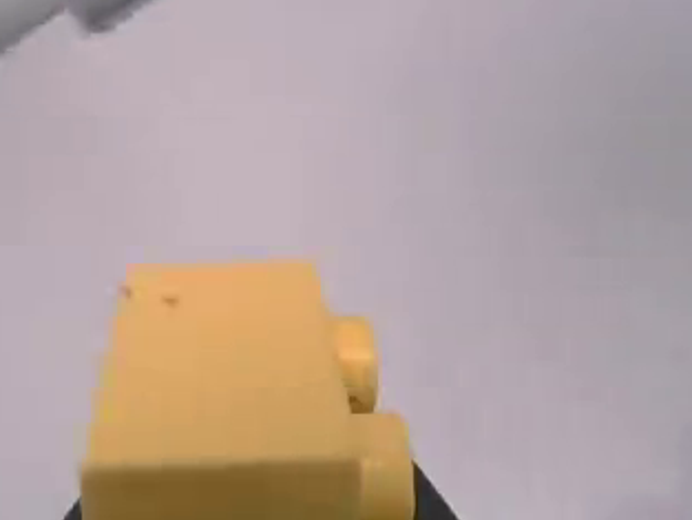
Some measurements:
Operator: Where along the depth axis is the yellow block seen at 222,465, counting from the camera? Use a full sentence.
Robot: The camera sees the yellow block seen at 222,465 at a depth of 5.8 cm.
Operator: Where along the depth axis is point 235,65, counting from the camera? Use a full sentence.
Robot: The camera sees point 235,65 at a depth of 38.7 cm.
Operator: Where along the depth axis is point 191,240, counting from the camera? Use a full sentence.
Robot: The camera sees point 191,240 at a depth of 34.8 cm.
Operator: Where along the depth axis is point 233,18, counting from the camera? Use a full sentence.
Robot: The camera sees point 233,18 at a depth of 40.0 cm.
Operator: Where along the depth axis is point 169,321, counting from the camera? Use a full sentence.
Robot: The camera sees point 169,321 at a depth of 7.5 cm.
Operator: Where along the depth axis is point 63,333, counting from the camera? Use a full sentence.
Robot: The camera sees point 63,333 at a depth of 33.4 cm.
